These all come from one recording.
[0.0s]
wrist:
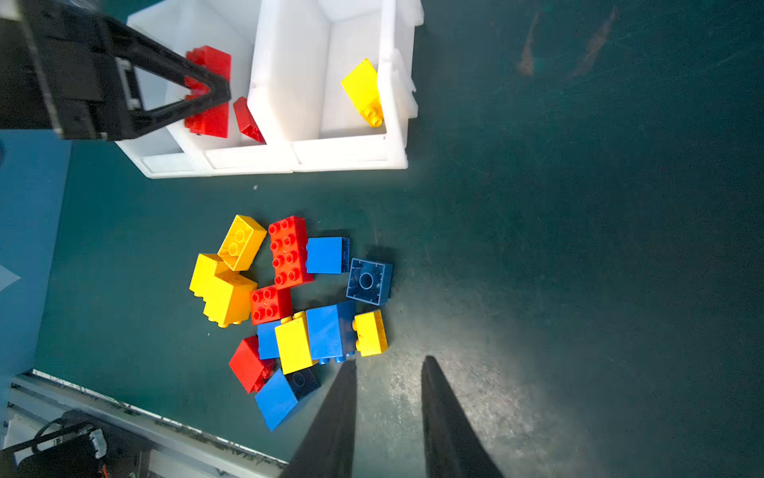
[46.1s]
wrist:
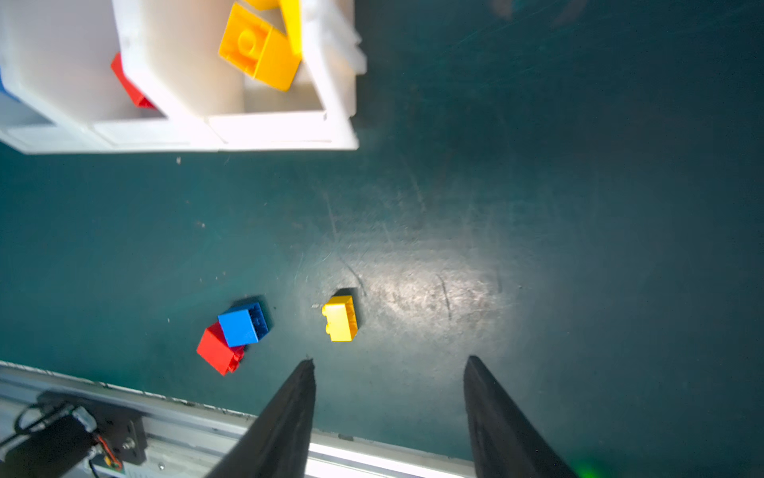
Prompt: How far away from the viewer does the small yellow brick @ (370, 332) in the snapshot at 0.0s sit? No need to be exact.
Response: 229 mm.

